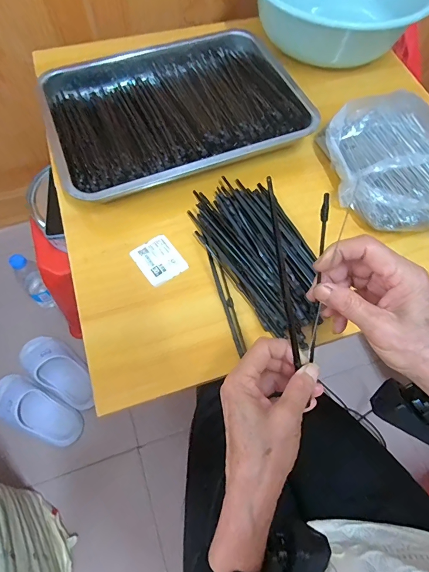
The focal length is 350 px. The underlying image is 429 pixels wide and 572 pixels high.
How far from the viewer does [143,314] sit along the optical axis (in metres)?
0.39

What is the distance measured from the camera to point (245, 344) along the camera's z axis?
1.269ft

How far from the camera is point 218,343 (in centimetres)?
38.7

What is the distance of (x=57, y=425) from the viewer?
79.5 cm

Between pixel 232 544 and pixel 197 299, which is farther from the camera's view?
pixel 197 299

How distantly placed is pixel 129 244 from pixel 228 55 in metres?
0.35

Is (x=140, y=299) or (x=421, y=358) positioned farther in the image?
(x=140, y=299)

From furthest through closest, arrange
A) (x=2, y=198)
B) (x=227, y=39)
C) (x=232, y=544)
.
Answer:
(x=2, y=198) > (x=227, y=39) > (x=232, y=544)

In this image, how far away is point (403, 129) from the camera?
18.71 inches

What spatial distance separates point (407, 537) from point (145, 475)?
0.57m

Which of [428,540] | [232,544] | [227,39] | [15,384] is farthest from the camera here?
[15,384]

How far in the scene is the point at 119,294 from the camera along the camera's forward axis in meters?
0.40

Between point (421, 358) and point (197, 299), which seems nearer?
point (421, 358)

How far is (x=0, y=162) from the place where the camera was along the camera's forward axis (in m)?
0.84

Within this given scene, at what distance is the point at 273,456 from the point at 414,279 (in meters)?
0.15

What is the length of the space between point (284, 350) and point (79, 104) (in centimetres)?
45.1

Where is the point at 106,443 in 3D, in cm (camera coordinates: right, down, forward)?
(-24.4, 35.6, 79.5)

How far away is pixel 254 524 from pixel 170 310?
225mm

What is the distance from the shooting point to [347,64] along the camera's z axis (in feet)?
1.93

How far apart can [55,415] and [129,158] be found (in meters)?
0.62

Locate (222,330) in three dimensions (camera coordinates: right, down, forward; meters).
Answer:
(0.009, 0.049, 0.392)

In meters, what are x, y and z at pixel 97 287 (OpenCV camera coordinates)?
(-0.134, 0.002, 0.403)

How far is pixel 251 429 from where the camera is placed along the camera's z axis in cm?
25.0
